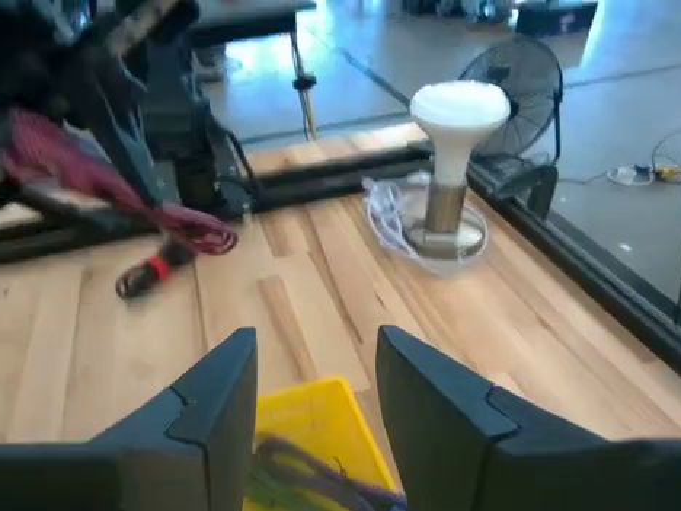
> What's the forward offset of the yellow basket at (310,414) from the fingertips along the tool axis? Answer in a sentence.
Along where the gripper points, the separation between its tips and the yellow basket is 20.4 centimeters.
> Which vertical adjustment, up or down in the camera picture, aims the jaws straight at the yellow basket? Answer in a sentence.
To be aimed dead at the yellow basket, I should move in my camera view down.
